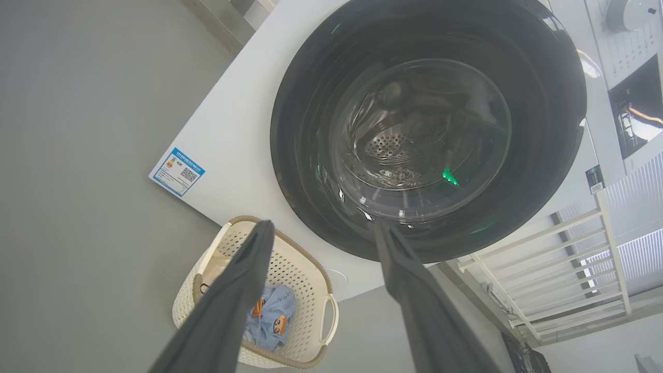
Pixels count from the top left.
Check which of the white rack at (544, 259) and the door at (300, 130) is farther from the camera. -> It would be the white rack.
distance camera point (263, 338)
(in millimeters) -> It's roughly 471 mm from the lens.
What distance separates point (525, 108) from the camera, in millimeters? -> About 365 mm.
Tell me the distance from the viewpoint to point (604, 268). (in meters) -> 1.362 m.
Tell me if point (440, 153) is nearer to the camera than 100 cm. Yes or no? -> yes
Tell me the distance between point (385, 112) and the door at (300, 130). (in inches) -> Straight line: 6.1 in.
